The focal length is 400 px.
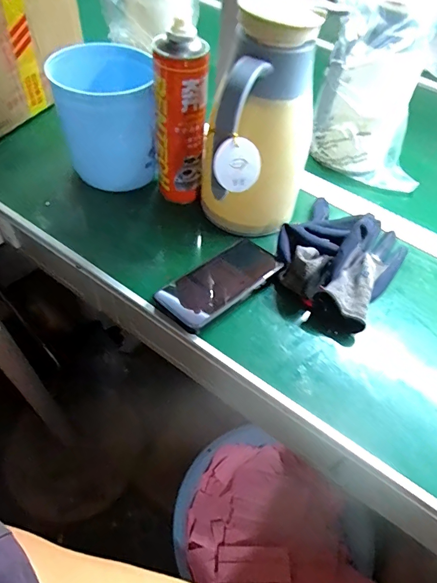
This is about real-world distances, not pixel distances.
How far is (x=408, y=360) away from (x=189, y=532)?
0.510 m

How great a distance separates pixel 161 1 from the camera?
0.734m

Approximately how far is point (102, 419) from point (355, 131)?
32.25 inches

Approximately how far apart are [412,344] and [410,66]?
40.4cm

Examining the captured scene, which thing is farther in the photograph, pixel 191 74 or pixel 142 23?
pixel 142 23

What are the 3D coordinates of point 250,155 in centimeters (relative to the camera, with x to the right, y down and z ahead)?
(3.3, -14.0, 41.0)

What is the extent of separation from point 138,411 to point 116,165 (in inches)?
25.40

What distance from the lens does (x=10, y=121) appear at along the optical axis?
2.190 ft

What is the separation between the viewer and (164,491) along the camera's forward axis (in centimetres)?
98.4

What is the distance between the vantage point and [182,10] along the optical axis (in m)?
0.771

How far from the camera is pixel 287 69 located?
0.413m

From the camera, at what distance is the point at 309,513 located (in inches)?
30.17

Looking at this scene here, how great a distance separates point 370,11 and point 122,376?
3.051ft

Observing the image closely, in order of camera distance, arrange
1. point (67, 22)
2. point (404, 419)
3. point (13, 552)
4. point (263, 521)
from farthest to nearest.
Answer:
1. point (263, 521)
2. point (67, 22)
3. point (404, 419)
4. point (13, 552)

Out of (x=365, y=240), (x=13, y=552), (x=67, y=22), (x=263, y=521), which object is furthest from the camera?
(x=263, y=521)

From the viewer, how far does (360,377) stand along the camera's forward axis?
1.439 feet

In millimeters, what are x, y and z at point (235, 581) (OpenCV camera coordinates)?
(30, 507, 696)

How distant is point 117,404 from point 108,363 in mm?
142

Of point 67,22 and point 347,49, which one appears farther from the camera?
point 67,22

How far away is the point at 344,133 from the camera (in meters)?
0.610

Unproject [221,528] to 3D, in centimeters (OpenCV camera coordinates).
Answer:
(0.5, 44.3, 74.3)

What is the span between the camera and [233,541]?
0.734m

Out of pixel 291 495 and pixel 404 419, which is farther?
pixel 291 495
